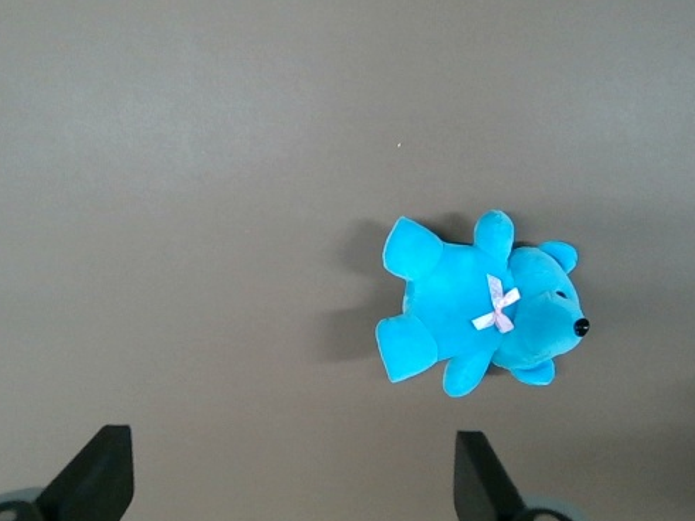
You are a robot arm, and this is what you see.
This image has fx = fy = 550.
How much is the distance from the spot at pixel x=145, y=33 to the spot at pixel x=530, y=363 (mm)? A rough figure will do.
479 mm
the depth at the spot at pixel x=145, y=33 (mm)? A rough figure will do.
507 mm
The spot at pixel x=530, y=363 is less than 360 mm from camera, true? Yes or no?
no
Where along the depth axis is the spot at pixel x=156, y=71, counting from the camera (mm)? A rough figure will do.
514 mm
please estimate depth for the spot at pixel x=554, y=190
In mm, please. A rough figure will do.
532 mm
